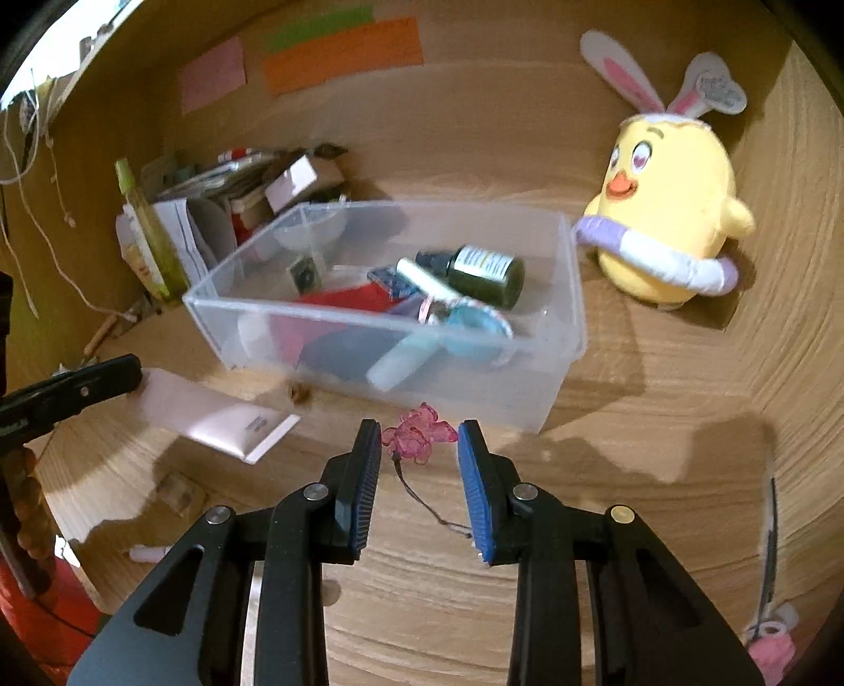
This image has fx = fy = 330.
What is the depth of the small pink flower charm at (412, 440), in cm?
13.9
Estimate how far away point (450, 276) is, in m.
0.26
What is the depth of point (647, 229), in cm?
18.4
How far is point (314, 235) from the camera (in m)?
0.32
